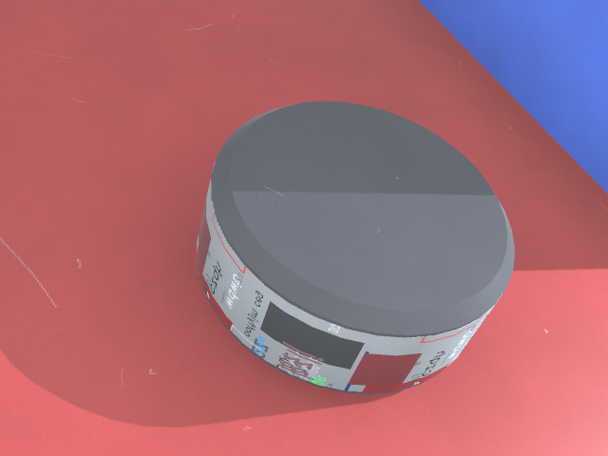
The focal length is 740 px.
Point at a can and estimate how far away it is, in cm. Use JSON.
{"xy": [351, 246], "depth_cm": 18.2}
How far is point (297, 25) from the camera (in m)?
0.312
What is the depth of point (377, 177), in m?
0.203
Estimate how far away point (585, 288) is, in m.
0.246
